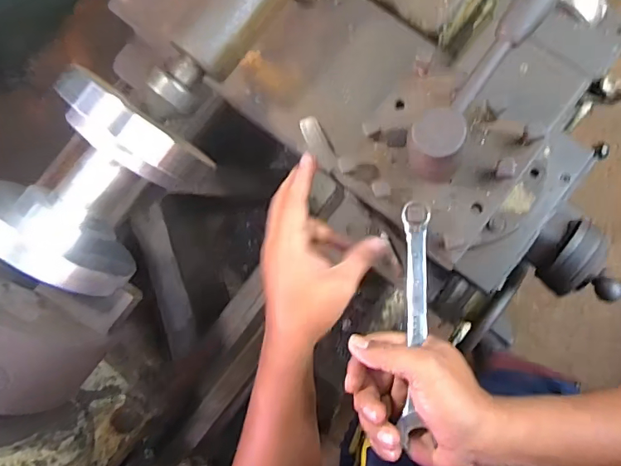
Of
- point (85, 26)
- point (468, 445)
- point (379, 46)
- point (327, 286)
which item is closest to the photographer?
point (468, 445)

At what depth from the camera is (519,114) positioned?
534 mm

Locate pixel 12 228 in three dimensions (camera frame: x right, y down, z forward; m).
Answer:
(-0.281, -0.004, 0.508)

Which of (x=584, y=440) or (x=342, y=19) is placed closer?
(x=584, y=440)

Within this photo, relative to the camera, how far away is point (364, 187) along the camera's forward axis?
16.99 inches

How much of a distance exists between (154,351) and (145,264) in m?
0.153

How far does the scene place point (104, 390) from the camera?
2.411 ft

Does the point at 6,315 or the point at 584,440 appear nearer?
the point at 584,440

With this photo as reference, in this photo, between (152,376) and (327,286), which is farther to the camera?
(152,376)

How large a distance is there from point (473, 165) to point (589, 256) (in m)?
0.250

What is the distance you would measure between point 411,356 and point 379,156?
184mm

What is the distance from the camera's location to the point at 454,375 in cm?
33.0

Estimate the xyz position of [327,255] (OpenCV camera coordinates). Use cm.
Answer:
(1.7, 2.1, 45.5)

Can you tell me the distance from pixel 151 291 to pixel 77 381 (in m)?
0.368

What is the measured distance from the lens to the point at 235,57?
54.1cm

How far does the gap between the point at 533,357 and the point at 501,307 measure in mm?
1002

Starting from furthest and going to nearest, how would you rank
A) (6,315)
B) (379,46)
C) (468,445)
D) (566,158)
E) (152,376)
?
(152,376) > (379,46) > (566,158) > (6,315) > (468,445)

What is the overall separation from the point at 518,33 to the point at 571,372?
1.417m

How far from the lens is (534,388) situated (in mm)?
643

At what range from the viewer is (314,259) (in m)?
0.411

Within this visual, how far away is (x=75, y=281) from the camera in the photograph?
1.785 ft

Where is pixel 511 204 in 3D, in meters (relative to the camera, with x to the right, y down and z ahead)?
(0.241, -0.034, 0.551)

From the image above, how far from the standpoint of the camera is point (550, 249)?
0.577 metres
